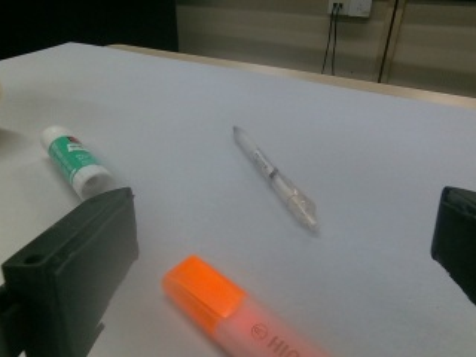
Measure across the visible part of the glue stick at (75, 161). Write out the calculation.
True span ~ 2.2 cm
Edge pixels: (63, 173), (87, 151)
Span in the image = sqrt((87 - 63)**2 + (173 - 151)**2) = 33 px
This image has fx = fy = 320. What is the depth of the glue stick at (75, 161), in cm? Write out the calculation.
Distance = focal length * true span / span in the image = 320 * 2.2 / 33 = 21.3 cm
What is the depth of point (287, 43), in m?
1.518
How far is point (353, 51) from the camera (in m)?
1.420
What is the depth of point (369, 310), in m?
0.161
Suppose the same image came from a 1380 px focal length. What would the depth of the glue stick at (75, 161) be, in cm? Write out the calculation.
Distance = focal length * true span / span in the image = 1380 * 2.2 / 33 = 92.0 cm
